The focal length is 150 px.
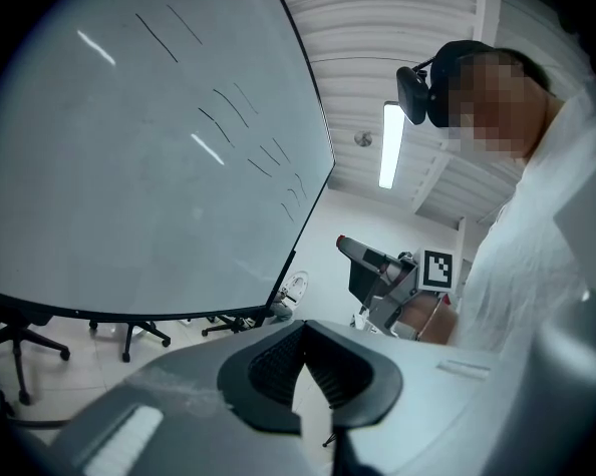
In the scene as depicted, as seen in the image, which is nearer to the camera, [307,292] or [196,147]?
[196,147]

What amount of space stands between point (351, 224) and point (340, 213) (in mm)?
302

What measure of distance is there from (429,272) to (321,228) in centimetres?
253.5

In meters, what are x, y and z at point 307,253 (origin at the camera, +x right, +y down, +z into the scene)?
(0.164, 0.259, 2.579)

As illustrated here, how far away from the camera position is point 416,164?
5.487 feet

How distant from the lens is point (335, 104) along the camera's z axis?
1.483 m

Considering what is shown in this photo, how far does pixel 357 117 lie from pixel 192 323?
303.6 cm

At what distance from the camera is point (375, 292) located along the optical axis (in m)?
0.252

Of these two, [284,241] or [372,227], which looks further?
[372,227]

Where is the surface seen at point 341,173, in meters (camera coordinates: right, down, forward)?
(0.836, -1.237, 2.730)

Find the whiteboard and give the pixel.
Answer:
(145, 153)

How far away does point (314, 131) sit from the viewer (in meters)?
0.571

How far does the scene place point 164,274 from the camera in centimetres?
26.6

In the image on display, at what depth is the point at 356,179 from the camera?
267.5 centimetres

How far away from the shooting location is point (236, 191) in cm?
37.5

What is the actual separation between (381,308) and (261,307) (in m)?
0.596

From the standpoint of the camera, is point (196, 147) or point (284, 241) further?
point (284, 241)

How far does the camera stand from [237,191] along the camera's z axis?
1.240 ft
